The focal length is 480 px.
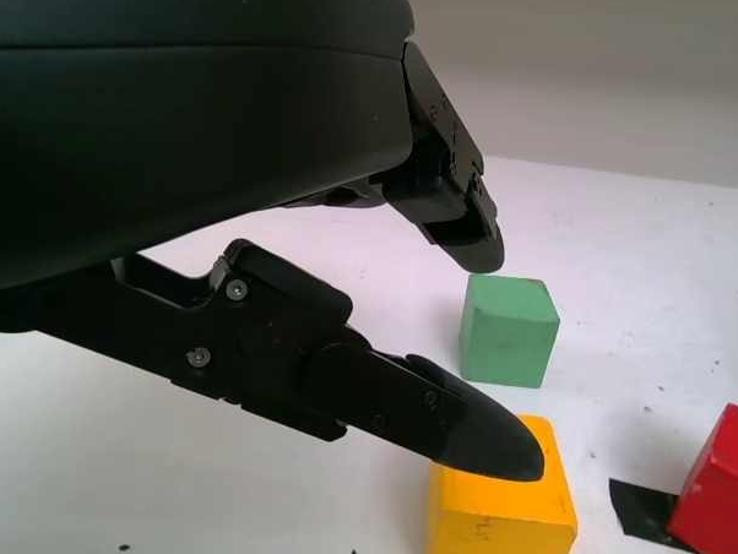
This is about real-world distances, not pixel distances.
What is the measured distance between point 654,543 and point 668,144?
0.533 m

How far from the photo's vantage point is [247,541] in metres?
0.193

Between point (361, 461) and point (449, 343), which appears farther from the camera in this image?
point (449, 343)

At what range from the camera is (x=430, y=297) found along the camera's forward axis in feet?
1.174

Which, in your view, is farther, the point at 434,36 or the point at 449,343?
the point at 434,36

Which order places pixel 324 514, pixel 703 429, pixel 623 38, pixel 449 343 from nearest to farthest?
pixel 324 514 < pixel 703 429 < pixel 449 343 < pixel 623 38

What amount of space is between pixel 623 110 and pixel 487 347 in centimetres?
46.1

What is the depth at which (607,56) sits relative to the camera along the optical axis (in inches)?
21.56

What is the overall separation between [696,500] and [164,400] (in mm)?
246

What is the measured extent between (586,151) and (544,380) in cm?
43.0

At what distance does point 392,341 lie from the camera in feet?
1.018

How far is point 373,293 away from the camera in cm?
36.0

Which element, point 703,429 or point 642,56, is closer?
point 703,429

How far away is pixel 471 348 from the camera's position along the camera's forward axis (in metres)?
0.267

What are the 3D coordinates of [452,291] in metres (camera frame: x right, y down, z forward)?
(0.064, 0.011, 0.368)

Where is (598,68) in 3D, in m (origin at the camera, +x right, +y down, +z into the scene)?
(0.271, -0.246, 0.555)

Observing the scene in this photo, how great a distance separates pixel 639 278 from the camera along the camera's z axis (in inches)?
15.36

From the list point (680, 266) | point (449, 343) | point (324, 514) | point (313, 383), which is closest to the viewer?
point (313, 383)

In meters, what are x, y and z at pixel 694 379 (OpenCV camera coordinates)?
(0.195, 0.061, 0.286)

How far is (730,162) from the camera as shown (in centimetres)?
57.6

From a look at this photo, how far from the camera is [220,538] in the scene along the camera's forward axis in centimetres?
19.4

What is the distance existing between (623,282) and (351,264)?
22.1 centimetres

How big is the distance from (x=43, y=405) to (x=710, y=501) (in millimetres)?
306
